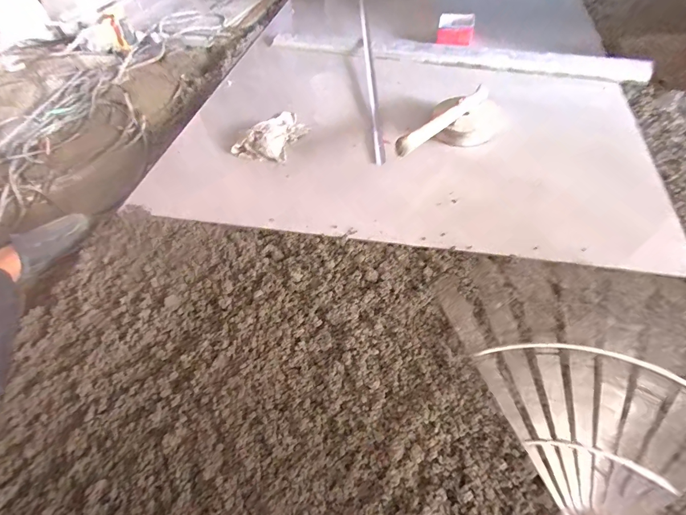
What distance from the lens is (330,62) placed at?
49.47 inches

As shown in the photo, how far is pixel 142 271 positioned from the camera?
2.294 feet

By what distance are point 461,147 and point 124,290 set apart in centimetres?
79.9

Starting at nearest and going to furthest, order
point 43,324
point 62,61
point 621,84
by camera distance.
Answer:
point 43,324
point 621,84
point 62,61

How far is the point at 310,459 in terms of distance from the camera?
46.7cm

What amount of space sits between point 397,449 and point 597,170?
0.679 meters

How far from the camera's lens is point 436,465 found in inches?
17.59

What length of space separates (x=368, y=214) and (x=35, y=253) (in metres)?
0.770

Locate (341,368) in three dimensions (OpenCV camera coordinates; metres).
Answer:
(-0.002, 0.175, 0.531)

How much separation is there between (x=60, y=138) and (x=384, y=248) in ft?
3.759

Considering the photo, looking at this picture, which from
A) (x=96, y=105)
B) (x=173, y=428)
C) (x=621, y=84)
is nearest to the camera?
(x=173, y=428)

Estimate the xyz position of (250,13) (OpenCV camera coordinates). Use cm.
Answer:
(-42.6, -112.8, 156.5)

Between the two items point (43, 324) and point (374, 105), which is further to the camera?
point (374, 105)

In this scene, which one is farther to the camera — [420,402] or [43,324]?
[43,324]

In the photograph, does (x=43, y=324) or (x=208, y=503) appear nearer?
(x=208, y=503)

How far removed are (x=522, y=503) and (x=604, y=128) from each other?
2.588 ft

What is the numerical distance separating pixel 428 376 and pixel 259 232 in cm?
46.2

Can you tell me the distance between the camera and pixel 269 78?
1202 mm

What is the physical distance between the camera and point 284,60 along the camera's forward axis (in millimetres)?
1231

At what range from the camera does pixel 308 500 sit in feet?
1.449

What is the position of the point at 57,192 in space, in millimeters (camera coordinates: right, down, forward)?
(-858, -194, 1015)

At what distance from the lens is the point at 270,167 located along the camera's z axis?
0.855m

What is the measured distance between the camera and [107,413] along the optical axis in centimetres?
54.0
